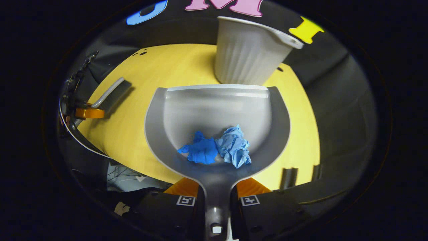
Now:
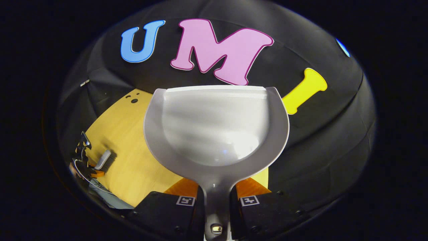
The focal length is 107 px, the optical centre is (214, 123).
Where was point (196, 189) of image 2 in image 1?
on the gripper
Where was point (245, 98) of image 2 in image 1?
moved
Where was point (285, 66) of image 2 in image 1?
out of view
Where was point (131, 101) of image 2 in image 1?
[140, 54]
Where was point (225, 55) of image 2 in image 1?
out of view
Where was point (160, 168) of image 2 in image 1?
hidden
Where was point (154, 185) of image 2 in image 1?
hidden
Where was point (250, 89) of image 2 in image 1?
moved
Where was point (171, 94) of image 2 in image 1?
moved
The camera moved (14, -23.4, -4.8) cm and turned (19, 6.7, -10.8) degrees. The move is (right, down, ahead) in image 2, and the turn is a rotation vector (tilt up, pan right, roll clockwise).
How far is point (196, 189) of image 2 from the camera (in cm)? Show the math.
Same point in image 1: it moves with the camera, so can't triangulate
Estimated depth ≈ 8.6 cm
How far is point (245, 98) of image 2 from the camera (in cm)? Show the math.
Same point in image 1: it moved, so can't triangulate
Estimated depth ≈ 16.0 cm
